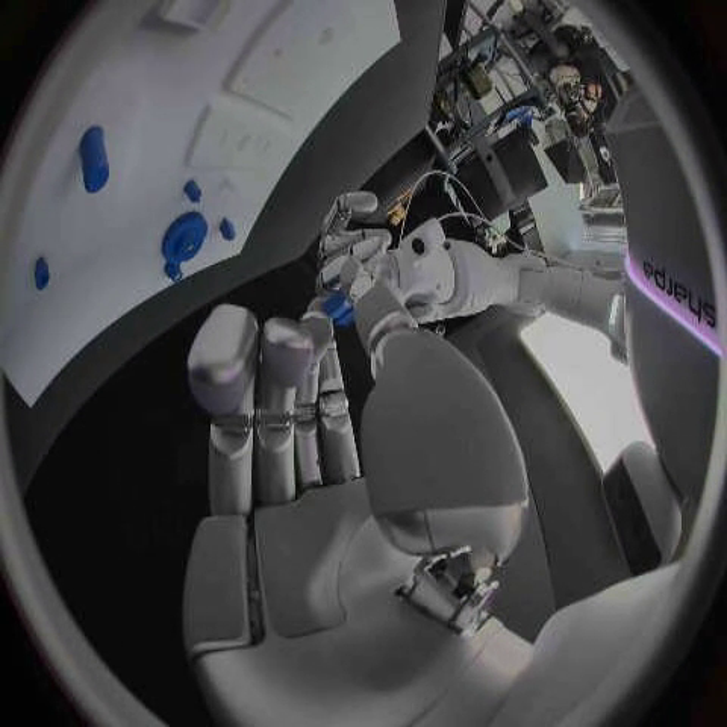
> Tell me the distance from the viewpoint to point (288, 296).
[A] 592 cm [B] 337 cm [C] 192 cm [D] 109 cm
D
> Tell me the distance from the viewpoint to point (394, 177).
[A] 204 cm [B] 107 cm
B
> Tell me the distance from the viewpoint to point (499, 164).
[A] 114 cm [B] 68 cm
B
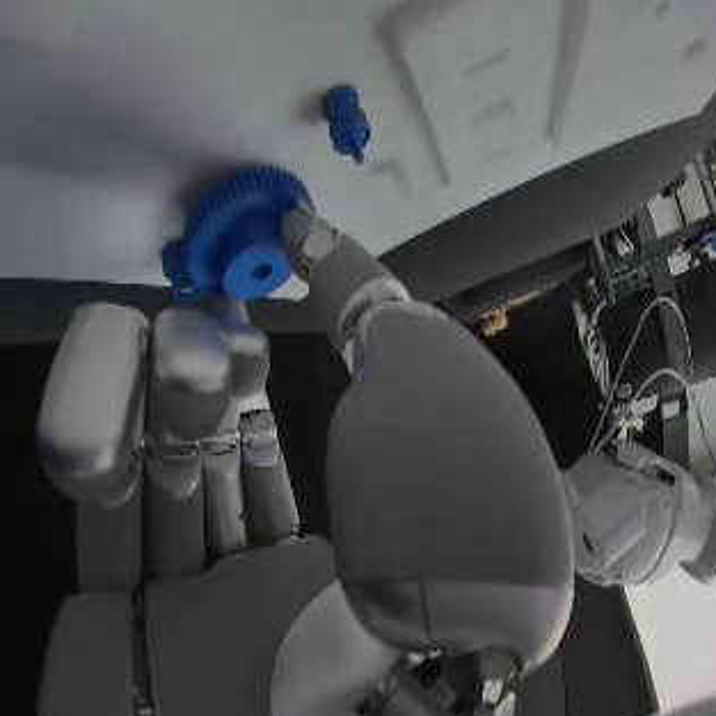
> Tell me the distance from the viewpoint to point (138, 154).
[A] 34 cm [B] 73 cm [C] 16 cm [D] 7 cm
D
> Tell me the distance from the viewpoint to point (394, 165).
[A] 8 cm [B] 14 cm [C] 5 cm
B
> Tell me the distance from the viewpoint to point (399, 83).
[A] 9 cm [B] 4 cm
A
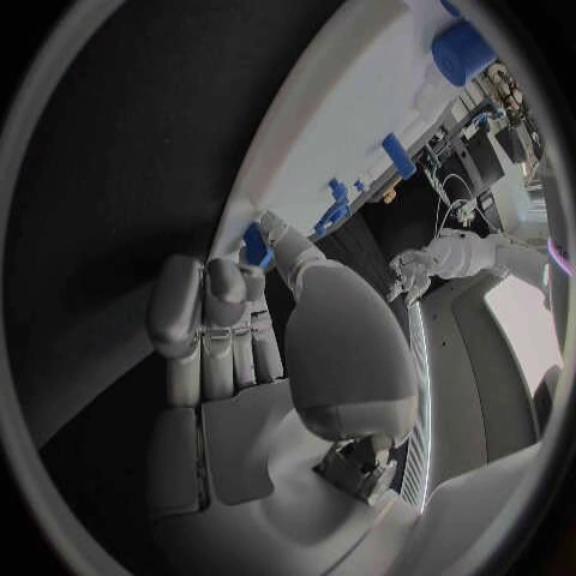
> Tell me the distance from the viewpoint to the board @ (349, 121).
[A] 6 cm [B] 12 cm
A
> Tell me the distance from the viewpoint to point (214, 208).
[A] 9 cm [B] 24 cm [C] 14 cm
A
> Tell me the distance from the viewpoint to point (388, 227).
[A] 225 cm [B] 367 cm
A
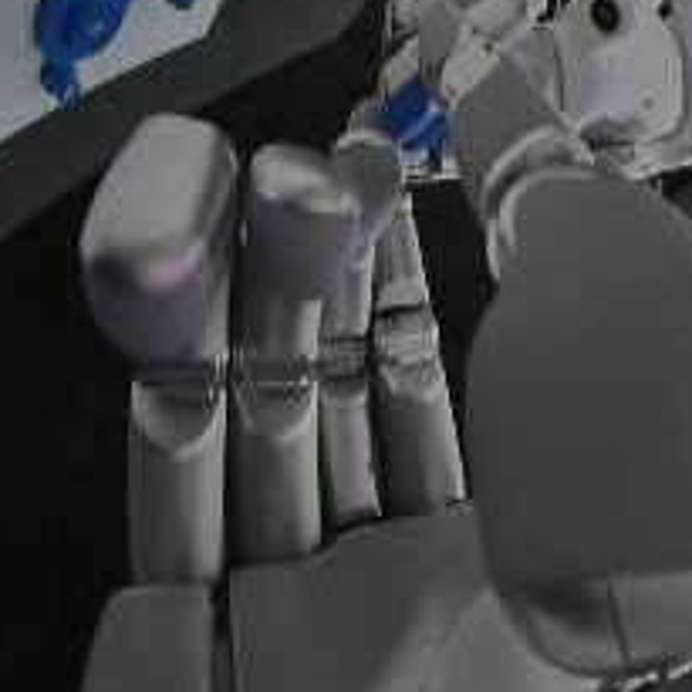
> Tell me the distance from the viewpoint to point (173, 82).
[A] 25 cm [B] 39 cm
B
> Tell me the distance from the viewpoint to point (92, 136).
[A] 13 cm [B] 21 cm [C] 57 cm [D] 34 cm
D
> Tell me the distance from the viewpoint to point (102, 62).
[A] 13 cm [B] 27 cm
B
